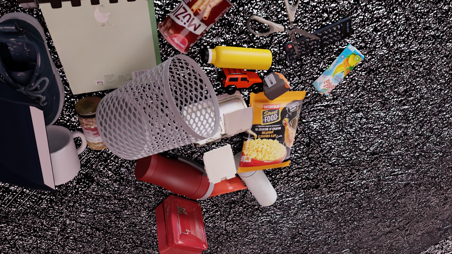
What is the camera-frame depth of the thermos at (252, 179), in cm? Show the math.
Edges: (236, 154), (273, 203)
Real span parallel to the image plane: about 18.3 cm
Apparent span = sqrt((273 - 236)^2 + (203 - 154)^2) = 61 px
Focal length: about 320 px
Depth = focal length * real span / apparent span = 320 * 18.3 / 61 = 96.0 cm
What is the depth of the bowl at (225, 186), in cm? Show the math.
Edges: (208, 196), (247, 187)
Real span parallel to the image plane: about 11.2 cm
Apparent span = sqrt((247 - 208)^2 + (196 - 187)^2) = 40 px
Depth = focal length * real span / apparent span = 320 * 11.2 / 40 = 89.6 cm
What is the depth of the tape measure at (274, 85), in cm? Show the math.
Edges: (264, 94), (287, 80)
Real span parallel to the image plane: about 6.1 cm
Apparent span = sqrt((287 - 264)^2 + (94 - 80)^2) = 27 px
Depth = focal length * real span / apparent span = 320 * 6.1 / 27 = 72.3 cm
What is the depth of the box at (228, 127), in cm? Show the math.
Edges: (240, 93), (210, 181)
Real span parallel to the image plane: about 19.3 cm
Apparent span = sqrt((240 - 210)^2 + (181 - 93)^2) = 93 px
Depth = focal length * real span / apparent span = 320 * 19.3 / 93 = 66.4 cm
